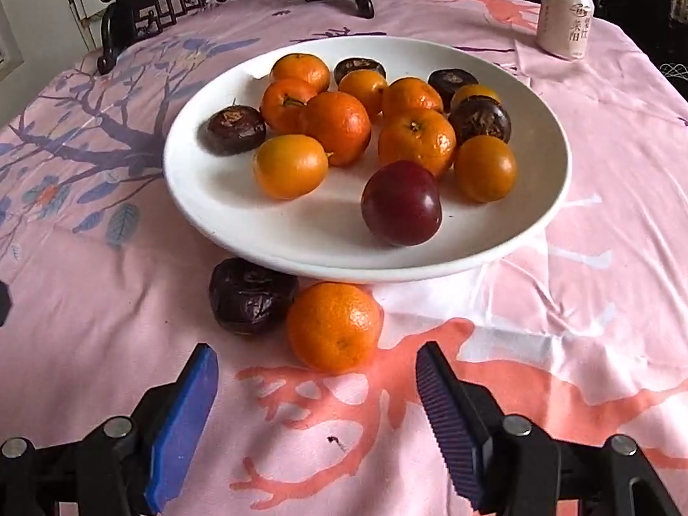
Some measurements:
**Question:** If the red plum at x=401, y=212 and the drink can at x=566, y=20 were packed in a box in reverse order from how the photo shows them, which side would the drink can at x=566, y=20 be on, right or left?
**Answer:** Left

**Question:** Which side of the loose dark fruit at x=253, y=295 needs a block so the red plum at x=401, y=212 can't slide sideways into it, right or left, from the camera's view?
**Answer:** Right

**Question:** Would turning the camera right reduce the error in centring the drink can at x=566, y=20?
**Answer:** Yes

